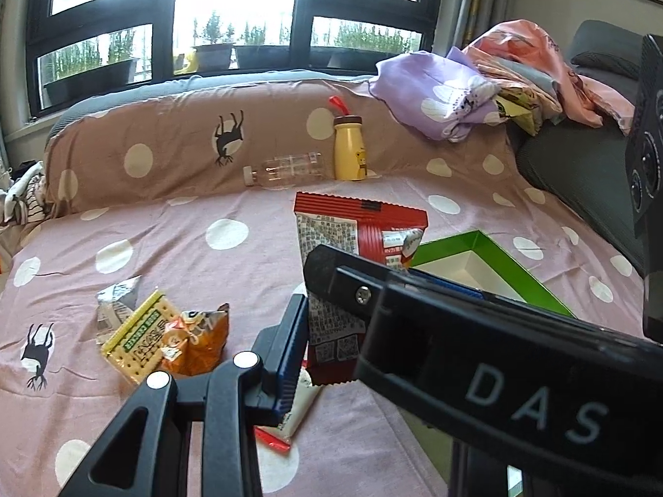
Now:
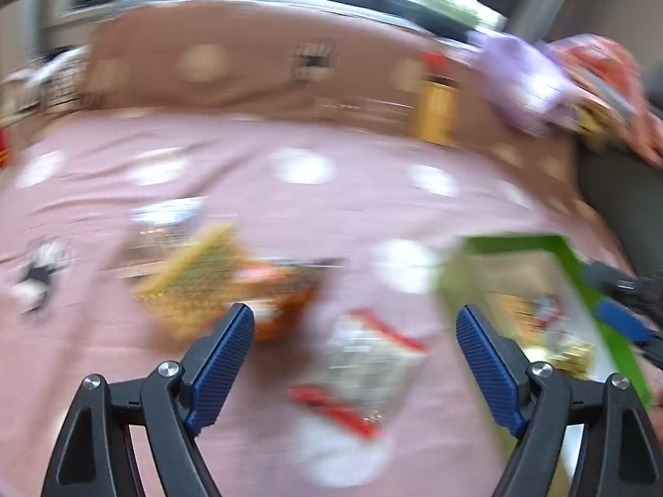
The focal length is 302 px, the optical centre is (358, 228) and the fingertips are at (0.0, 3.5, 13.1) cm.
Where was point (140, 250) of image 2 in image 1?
[102, 323]
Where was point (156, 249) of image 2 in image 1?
[114, 320]
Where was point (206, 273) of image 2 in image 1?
[145, 332]
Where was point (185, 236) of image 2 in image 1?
[132, 307]
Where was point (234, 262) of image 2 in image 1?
[164, 321]
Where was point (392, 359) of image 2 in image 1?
[300, 382]
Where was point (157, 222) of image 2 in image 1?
[108, 299]
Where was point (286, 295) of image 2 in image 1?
[186, 340]
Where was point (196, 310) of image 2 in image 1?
[143, 361]
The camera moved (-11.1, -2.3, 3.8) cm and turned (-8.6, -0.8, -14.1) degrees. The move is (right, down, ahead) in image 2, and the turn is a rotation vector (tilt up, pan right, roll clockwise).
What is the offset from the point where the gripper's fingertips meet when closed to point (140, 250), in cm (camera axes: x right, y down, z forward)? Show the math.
In image 1: (102, 323)
Lens distortion: too large to triangulate
Depth by eye ≈ 21.5 cm
Right of the camera ≈ -19.4 cm
Down from the camera ≈ 2.0 cm
Offset = (right, down, depth) - fingertips = (-19.4, 2.0, 21.5) - (0.0, 3.5, 13.1) = (-19.4, -1.5, 8.4) cm
Is that point where the fingertips would close? no
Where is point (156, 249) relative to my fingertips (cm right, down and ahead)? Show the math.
In image 1: (114, 320)
Lens distortion: too large to triangulate
Depth by eye ≈ 21.8 cm
Right of the camera ≈ -17.5 cm
Down from the camera ≈ 1.8 cm
Offset = (right, down, depth) - fingertips = (-17.5, 1.8, 21.8) - (0.0, 3.5, 13.1) = (-17.5, -1.7, 8.7) cm
Is that point where the fingertips would close? no
